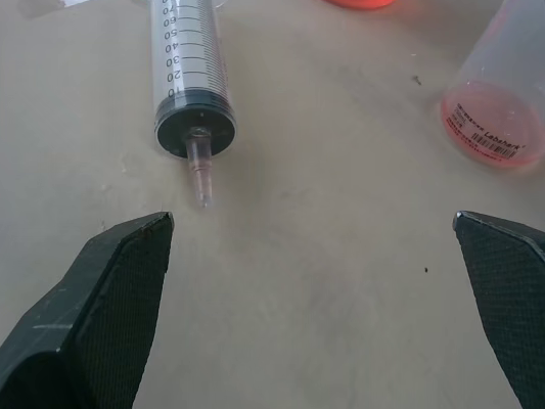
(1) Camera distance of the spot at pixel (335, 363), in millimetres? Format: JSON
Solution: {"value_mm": 138}
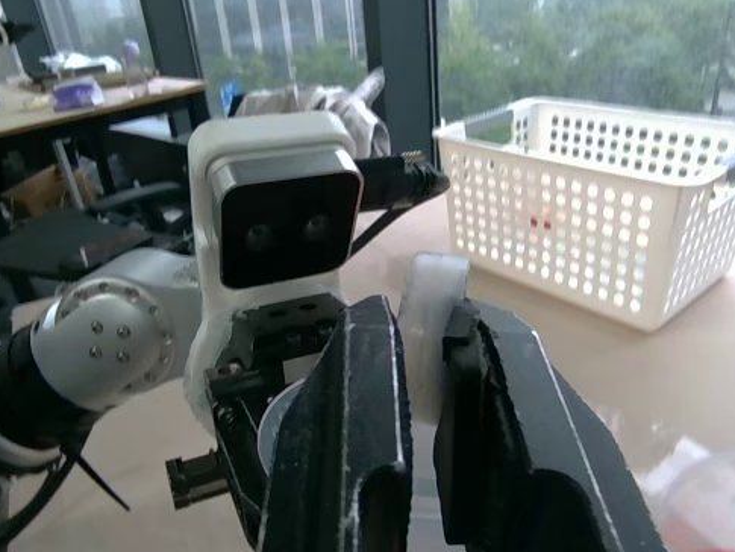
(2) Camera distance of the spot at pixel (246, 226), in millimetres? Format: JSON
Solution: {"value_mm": 162}
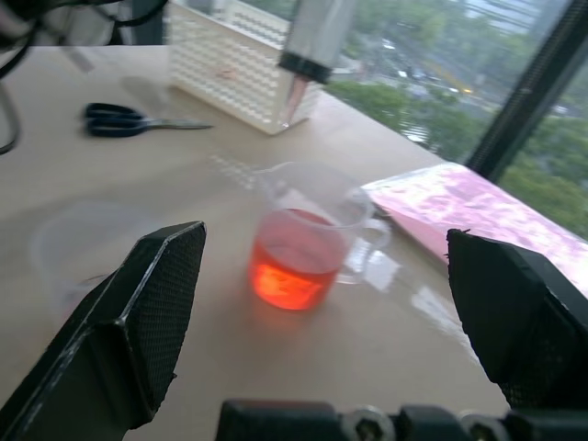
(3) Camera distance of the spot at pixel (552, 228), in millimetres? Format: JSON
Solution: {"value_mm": 508}
